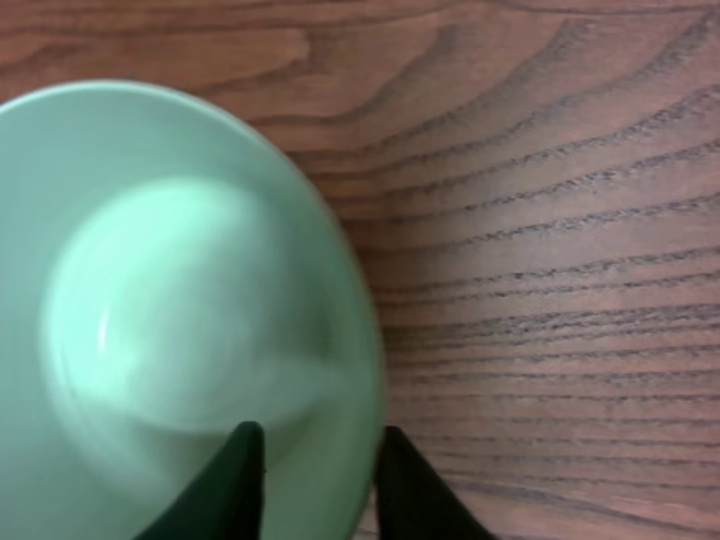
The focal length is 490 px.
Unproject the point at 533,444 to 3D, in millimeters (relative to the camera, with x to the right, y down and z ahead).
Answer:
(44, 45, 128)

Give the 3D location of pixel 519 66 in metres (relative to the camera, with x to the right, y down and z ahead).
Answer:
(0.040, -0.052, 0.127)

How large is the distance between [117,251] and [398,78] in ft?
0.291

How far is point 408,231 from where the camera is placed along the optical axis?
13.1 centimetres

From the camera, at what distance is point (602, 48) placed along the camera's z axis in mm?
125

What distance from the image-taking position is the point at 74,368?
0.423 ft

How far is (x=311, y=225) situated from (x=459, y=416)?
6.3 cm

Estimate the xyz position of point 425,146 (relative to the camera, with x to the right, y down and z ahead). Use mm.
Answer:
(17, -33, 131)

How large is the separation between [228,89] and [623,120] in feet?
0.342

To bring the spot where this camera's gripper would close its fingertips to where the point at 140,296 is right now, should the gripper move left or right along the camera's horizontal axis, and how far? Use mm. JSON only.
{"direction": "left", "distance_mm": 52}

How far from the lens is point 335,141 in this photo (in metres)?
0.134

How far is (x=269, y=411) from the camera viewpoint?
0.419 feet

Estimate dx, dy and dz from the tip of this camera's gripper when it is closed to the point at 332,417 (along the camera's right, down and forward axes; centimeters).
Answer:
(0.1, 0.3, 2.7)

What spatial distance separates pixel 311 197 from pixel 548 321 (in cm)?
6.9

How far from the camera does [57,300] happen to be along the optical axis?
0.417ft

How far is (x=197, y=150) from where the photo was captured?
11.7 cm

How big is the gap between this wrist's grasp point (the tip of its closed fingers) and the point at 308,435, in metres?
0.030

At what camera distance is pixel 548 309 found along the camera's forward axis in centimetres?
12.7

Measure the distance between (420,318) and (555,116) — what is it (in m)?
0.062

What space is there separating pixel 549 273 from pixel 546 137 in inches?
1.36

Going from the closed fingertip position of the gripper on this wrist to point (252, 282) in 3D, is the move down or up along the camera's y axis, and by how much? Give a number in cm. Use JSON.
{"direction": "up", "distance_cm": 3.1}

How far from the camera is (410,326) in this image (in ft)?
0.432
